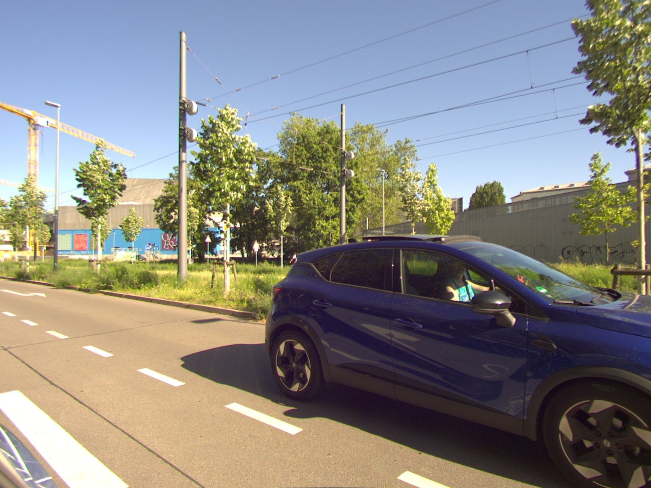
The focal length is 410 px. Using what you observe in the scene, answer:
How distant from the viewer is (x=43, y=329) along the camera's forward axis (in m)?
8.12

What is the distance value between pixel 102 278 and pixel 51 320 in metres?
9.58

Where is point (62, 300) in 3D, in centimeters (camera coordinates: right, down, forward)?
(-842, 176, 1317)

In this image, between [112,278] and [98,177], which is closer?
[112,278]

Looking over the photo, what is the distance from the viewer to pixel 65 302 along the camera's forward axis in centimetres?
1264

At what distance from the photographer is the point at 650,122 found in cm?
590

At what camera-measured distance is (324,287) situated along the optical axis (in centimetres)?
387

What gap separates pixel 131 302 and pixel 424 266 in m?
11.2

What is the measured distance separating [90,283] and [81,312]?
8622 millimetres

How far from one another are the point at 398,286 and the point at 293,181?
43.6 meters

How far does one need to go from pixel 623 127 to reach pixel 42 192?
30.5m

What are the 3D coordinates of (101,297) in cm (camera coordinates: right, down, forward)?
(-750, 175, 1377)

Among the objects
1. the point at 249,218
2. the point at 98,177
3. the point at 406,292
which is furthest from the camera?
the point at 249,218

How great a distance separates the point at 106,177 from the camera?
18780 mm

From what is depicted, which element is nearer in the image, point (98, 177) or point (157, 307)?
point (157, 307)

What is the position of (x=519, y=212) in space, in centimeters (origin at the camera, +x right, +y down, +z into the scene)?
(1737, -278, 3591)

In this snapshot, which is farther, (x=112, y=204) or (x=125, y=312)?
(x=112, y=204)

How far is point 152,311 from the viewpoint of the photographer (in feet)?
33.4

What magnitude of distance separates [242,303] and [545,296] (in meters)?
8.06

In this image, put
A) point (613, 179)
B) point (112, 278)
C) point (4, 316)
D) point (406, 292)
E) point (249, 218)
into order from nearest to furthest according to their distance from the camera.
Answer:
1. point (406, 292)
2. point (4, 316)
3. point (112, 278)
4. point (613, 179)
5. point (249, 218)

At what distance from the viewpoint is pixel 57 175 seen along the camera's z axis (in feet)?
68.5

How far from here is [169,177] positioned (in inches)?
2299

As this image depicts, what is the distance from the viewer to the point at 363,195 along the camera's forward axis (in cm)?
4634
